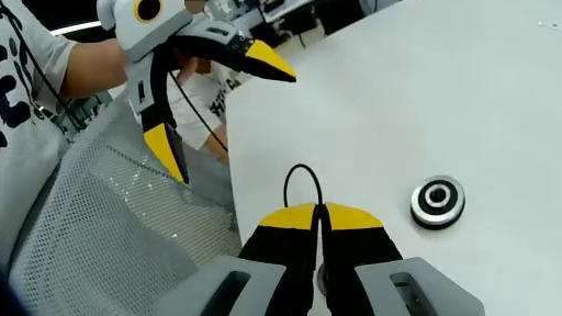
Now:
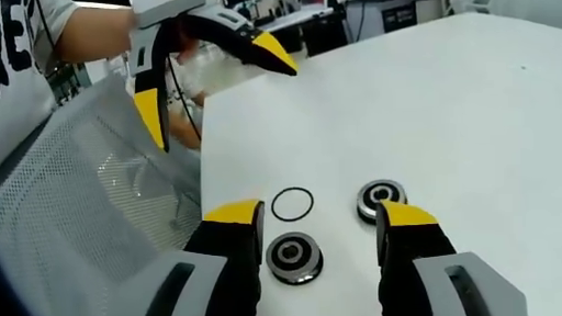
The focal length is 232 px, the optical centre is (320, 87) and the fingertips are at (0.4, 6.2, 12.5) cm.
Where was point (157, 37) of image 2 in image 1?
[152, 66]
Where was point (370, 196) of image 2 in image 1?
[426, 198]
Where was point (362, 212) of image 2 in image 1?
[417, 216]
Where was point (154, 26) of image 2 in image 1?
[147, 56]
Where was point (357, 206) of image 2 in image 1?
[410, 209]
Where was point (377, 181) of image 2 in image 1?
[431, 179]
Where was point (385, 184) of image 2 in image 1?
[441, 182]
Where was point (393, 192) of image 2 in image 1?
[451, 191]
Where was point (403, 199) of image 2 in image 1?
[461, 199]
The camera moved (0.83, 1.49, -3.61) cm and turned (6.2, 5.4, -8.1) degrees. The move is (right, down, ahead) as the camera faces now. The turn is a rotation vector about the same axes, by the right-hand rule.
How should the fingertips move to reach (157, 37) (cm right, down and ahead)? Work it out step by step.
Same point in image 1: (152, 66)
Lens distortion: too large to triangulate
Depth ≈ 17.0 cm
Right of the camera ≈ -14.8 cm
Down from the camera ≈ -4.5 cm
From the fingertips = (right, down, depth) − fingertips = (-14.8, -4.5, 17.0) − (0.4, 6.2, 12.5) = (-15.2, -10.7, 4.5) cm
Would closing now pinch that exact spot? no
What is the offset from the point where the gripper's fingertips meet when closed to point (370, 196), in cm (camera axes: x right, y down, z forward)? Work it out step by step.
Same point in image 1: (426, 198)
Lens distortion: too large to triangulate
Depth ≈ 17.6 cm
Right of the camera ≈ 4.2 cm
Down from the camera ≈ 9.1 cm
From the fingertips = (right, down, depth) − fingertips = (4.2, 9.1, 17.6) − (0.4, 6.2, 12.5) = (3.8, 2.9, 5.1) cm
Would closing now pinch that exact spot? no
